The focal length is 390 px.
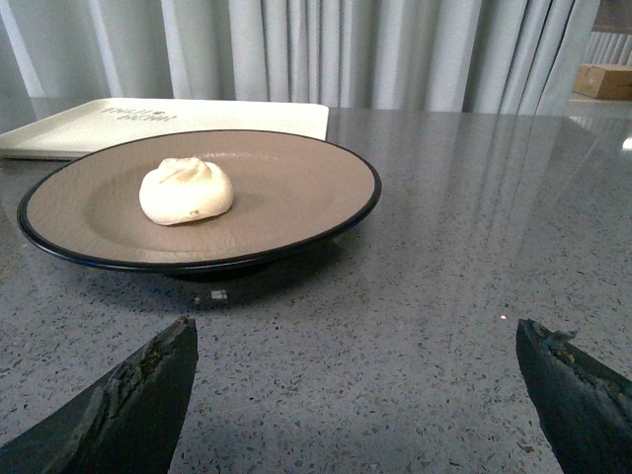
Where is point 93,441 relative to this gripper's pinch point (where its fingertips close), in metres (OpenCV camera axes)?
(-0.044, 0.010, -0.037)

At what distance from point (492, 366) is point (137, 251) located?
7.17 inches

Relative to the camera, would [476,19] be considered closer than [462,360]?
No

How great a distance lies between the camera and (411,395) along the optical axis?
173mm

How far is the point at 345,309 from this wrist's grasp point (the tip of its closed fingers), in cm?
12.4

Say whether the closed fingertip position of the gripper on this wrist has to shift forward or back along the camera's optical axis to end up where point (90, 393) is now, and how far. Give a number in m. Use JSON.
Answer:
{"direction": "back", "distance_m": 0.029}

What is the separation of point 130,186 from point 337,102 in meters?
0.489

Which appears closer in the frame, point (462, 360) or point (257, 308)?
point (462, 360)

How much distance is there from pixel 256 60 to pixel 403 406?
2.099 feet

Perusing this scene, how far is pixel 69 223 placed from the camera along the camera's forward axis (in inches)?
8.54

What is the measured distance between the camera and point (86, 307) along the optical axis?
22.0 centimetres

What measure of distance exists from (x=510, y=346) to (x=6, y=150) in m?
0.516

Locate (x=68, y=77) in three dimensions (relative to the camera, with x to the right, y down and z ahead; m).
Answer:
(-0.461, -0.306, 0.724)

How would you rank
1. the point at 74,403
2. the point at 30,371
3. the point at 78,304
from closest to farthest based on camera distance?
the point at 74,403 → the point at 30,371 → the point at 78,304

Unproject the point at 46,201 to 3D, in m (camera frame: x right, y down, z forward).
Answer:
(-0.159, -0.024, 0.230)

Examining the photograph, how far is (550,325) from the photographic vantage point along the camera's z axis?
8.46 inches

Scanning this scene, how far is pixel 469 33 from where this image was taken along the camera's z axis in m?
0.622

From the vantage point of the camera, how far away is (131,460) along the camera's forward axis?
0.242 ft

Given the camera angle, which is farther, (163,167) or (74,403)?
(163,167)

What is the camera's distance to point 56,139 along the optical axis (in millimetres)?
494

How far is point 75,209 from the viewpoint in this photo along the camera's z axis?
23.5 centimetres

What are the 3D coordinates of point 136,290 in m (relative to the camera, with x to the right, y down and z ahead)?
(-0.107, 0.029, 0.233)

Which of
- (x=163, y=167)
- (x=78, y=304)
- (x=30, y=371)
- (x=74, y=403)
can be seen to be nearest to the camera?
(x=74, y=403)

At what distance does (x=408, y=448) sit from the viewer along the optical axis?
15.2 cm

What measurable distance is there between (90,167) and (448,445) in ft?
0.926

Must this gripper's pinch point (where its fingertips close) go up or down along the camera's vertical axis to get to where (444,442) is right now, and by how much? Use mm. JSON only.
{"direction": "down", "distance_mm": 57}

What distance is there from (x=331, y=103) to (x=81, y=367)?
615 millimetres
